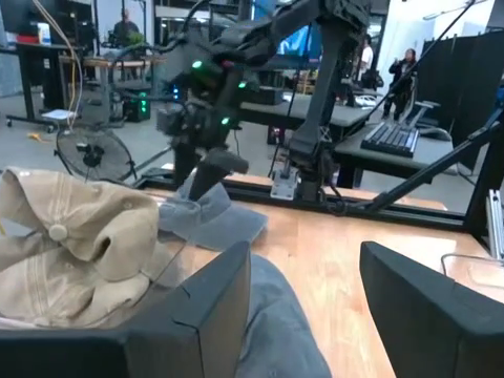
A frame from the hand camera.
Swinging the camera to the right, is the tan hat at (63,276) lost from view earlier or later than the middle of the current shot?
[A] earlier
[B] later
[A] earlier

To move the tan hat closer to the middle of the picture, which way would it have to go, left or right?
[A] right
[B] left
[A] right

